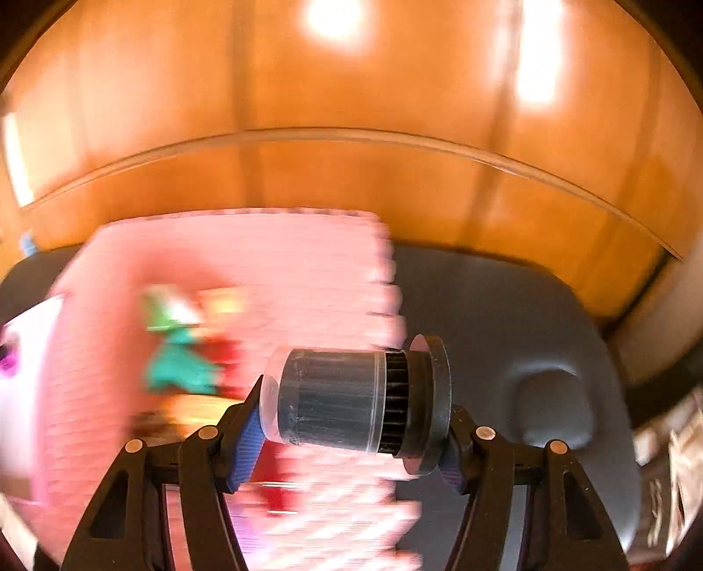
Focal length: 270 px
the point at [427, 275] range from camera: 0.381 m
depth reading for the point at [168, 212]: 0.412 m
distance from the point at [265, 473] to the point at [168, 212]: 0.477 m
larger camera distance the point at [452, 442] or the point at [354, 81]: the point at [354, 81]
